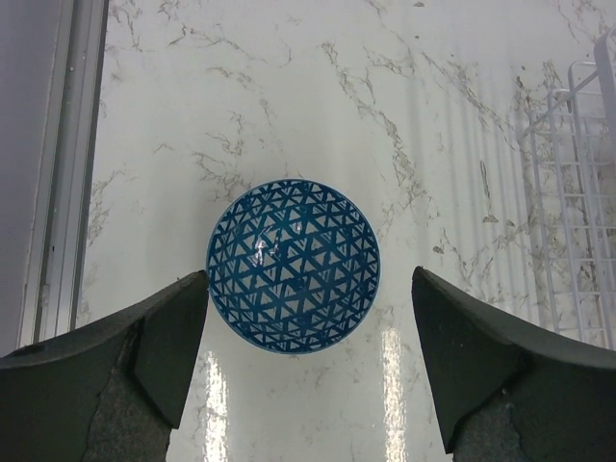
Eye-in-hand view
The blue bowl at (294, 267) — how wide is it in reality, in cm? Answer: 11.6
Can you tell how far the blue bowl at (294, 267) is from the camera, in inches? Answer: 11.9
